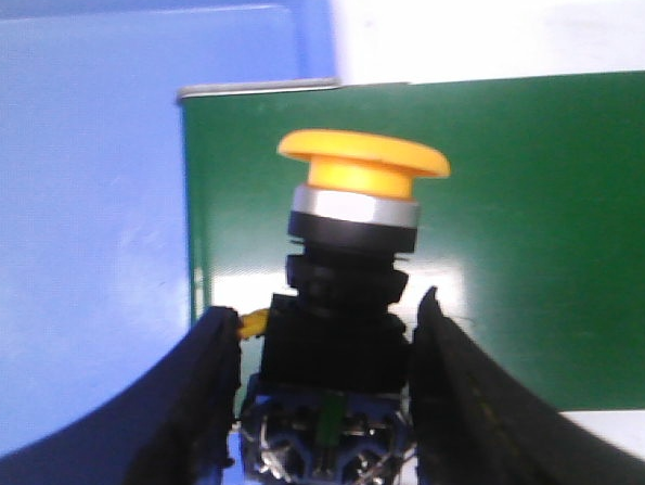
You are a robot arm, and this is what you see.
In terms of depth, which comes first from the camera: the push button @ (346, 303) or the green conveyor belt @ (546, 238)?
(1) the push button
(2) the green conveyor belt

1

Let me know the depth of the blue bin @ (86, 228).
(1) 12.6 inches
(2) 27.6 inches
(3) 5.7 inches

1

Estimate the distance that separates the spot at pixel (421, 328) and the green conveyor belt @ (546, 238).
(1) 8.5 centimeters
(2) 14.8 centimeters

2

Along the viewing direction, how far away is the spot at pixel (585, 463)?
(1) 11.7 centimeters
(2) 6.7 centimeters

2

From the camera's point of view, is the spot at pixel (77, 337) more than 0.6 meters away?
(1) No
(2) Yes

1

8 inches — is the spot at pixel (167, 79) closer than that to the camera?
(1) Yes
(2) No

2

